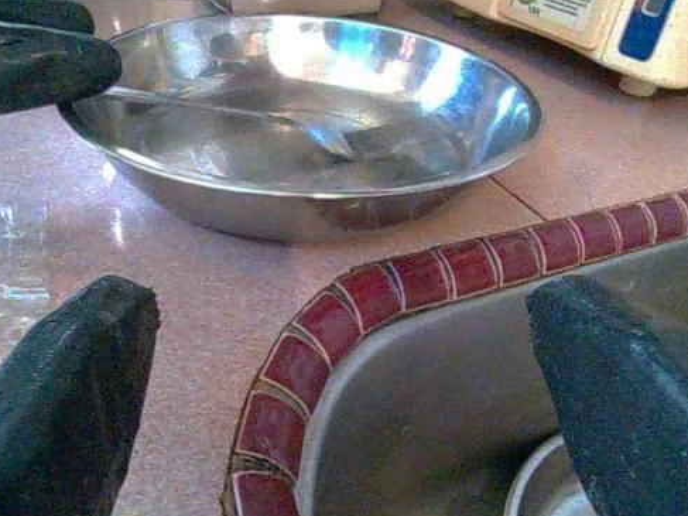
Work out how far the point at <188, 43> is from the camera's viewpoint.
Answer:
0.261 meters, roughly.
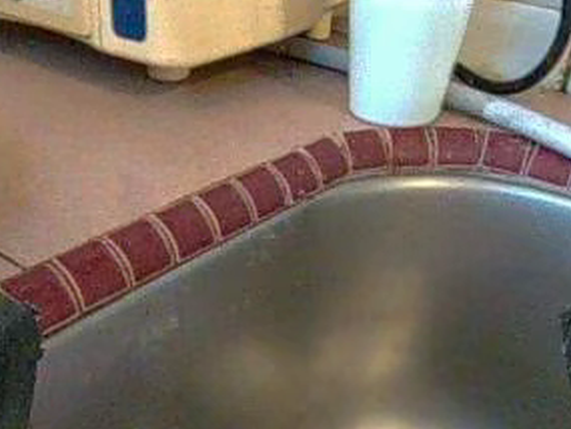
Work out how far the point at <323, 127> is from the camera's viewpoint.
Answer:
0.319 meters, roughly.
